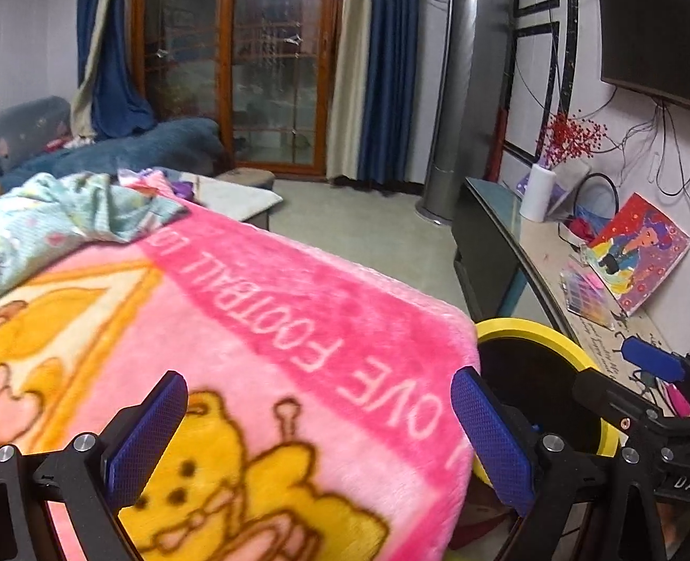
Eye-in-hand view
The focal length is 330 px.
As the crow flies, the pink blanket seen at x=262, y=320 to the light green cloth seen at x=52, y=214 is 41 centimeters.
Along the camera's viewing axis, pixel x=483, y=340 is 42 centimeters out.
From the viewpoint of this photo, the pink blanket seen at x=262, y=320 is 32 centimeters away.
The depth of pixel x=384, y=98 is 178 centimeters.
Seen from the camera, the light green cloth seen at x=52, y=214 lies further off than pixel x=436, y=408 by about 10 centimeters.
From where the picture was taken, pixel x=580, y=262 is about 81 centimeters away.
